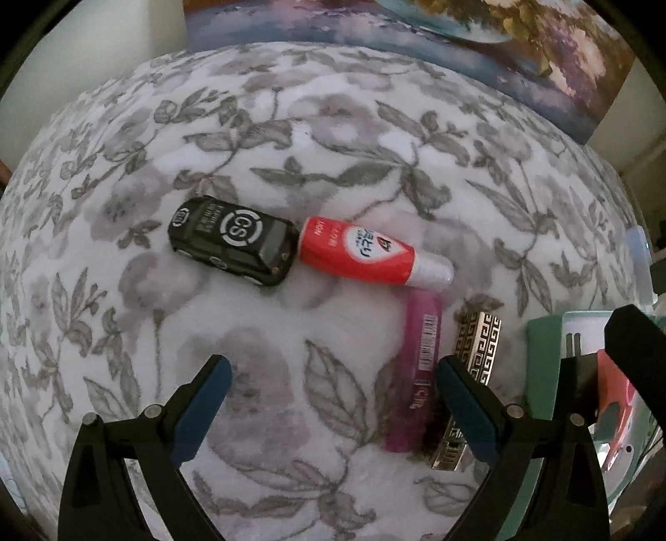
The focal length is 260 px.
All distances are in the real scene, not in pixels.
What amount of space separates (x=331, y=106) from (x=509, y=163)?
6.00 inches

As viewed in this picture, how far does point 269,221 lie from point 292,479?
0.125 metres

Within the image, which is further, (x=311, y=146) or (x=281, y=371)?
(x=311, y=146)

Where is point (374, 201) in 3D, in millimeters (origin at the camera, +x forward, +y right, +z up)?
(136, 24, 47)

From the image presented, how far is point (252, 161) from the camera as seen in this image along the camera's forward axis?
0.458 feet

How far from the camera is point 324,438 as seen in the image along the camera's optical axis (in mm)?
107

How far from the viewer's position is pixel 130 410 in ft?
0.329

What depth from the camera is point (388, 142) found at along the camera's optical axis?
149mm

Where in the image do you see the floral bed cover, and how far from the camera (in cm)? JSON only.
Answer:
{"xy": [333, 137], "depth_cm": 14.6}

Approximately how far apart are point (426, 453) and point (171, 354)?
0.141m

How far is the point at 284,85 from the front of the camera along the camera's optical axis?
16.3 cm

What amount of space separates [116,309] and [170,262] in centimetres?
4.9

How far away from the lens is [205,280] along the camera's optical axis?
0.400 feet

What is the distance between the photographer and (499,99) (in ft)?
0.621

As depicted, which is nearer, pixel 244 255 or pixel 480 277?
pixel 244 255

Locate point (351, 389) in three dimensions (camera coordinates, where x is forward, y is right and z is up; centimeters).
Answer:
(11.4, 0.9, -4.9)

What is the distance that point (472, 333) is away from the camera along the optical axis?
10.8 cm
